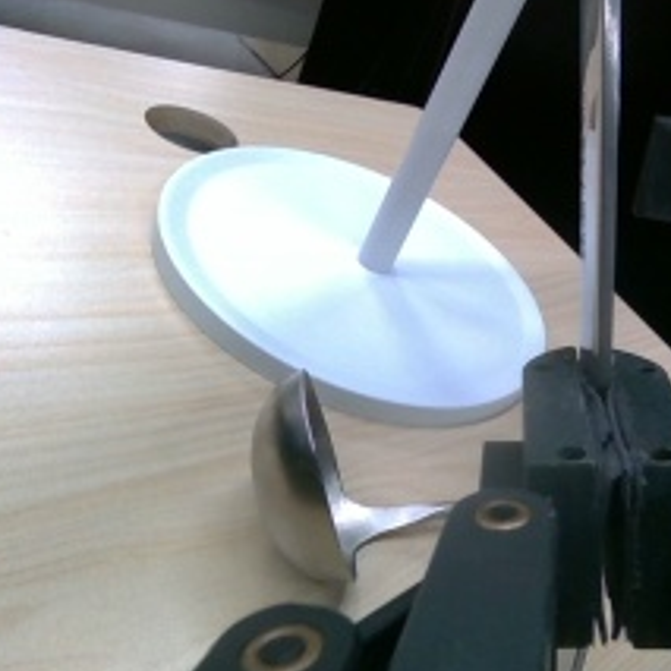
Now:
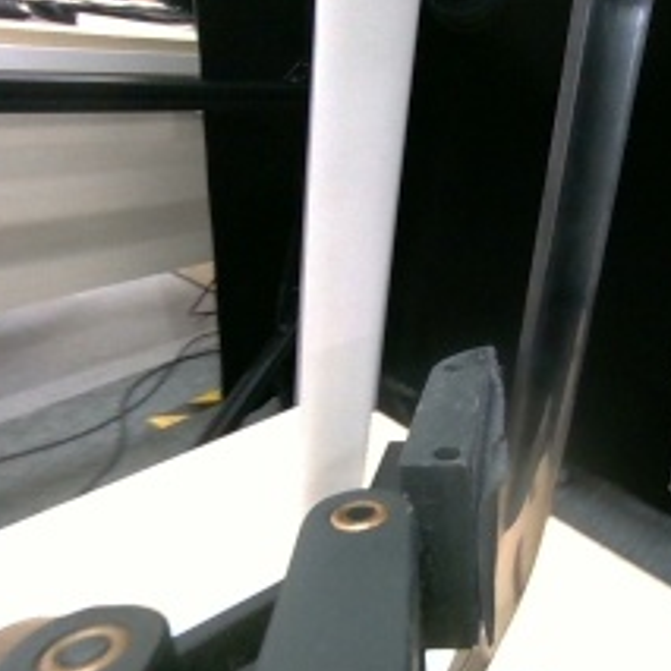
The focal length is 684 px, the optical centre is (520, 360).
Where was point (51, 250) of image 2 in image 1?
out of view
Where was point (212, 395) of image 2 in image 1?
hidden
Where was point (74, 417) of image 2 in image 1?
hidden
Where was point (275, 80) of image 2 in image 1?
out of view
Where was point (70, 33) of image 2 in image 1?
out of view
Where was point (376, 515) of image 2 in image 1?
on the gripper
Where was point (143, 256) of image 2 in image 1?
[242, 13]
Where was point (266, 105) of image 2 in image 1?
out of view
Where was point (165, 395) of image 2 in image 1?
hidden
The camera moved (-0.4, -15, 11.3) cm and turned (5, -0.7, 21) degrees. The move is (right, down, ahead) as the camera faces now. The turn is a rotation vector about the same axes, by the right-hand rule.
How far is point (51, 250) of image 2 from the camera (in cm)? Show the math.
Match in image 1: out of view, so can't triangulate
Depth: about 129.0 cm
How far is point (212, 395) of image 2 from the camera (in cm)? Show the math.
Match in image 1: hidden, so can't triangulate
Depth: about 158.3 cm
